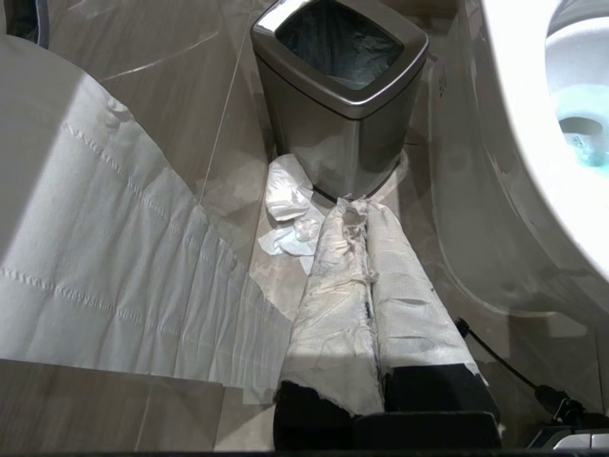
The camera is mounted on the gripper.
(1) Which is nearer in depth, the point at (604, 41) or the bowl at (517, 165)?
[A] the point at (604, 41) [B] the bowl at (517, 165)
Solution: [B] the bowl at (517, 165)
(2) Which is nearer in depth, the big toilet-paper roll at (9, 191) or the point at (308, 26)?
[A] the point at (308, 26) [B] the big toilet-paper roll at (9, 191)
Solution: [B] the big toilet-paper roll at (9, 191)
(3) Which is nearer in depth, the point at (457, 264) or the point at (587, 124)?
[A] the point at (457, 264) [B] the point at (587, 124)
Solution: [B] the point at (587, 124)
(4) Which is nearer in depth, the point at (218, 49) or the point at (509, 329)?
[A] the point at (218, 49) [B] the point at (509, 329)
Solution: [A] the point at (218, 49)
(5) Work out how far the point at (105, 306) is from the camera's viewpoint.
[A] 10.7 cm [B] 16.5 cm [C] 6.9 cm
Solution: [B] 16.5 cm
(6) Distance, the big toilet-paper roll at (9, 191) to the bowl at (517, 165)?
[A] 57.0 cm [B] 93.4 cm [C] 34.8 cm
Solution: [C] 34.8 cm
